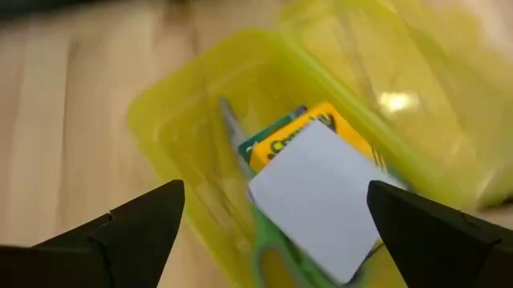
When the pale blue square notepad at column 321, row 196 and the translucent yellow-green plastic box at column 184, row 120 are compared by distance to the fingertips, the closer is the pale blue square notepad.
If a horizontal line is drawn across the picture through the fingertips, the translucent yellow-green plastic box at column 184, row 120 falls above it.
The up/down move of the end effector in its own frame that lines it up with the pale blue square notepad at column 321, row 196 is 2.9 cm down.
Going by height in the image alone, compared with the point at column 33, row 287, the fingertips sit higher.
